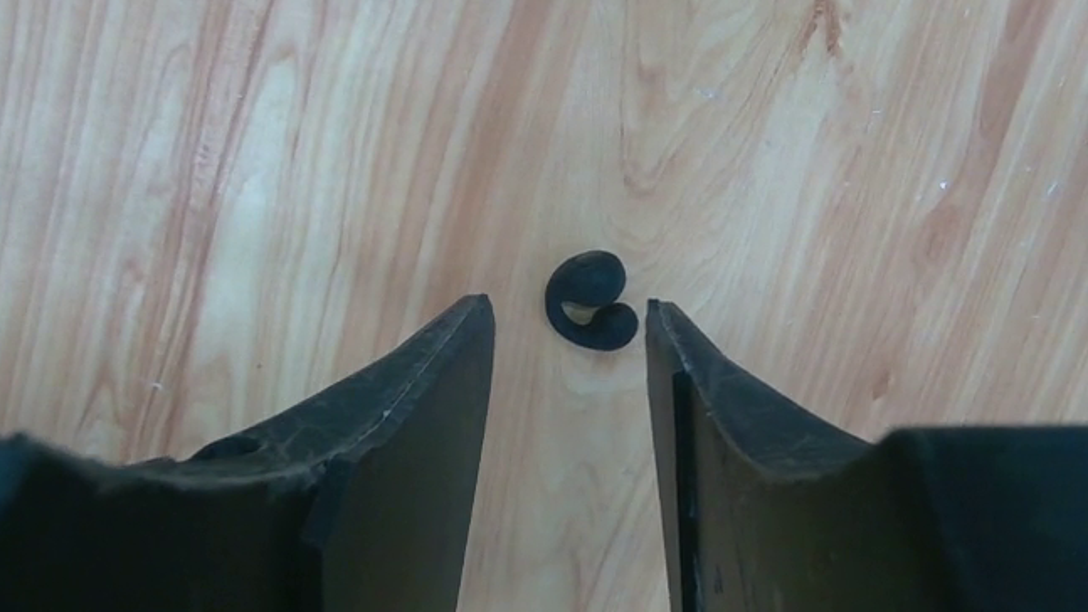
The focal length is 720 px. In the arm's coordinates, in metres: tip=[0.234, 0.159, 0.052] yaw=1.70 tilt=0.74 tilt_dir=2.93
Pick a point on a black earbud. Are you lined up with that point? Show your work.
Black earbud: at (586, 281)
Going straight down, the gripper lands at: (528, 274)
Offset right in the image ≈ 0.016 m
Offset up in the image ≈ -0.003 m
Image right, in the arm's axes = (cos(yaw), sin(yaw)) = (cos(1.70), sin(1.70)) = (-0.129, 0.992)
Image up, in the arm's axes = (-sin(yaw), cos(yaw)) = (-0.992, -0.129)
Move = offset right · image right + offset up · image up = 0.016 · (-0.129, 0.992) + (-0.003) · (-0.992, -0.129) = (0.001, 0.016) m
New position = tip + move = (0.234, 0.159) + (0.001, 0.016) = (0.235, 0.175) m
Length of the move = √(0.001² + 0.016²) = 0.016 m
Lined up (within 0.02 m)? 0.016 < 0.02, so yes
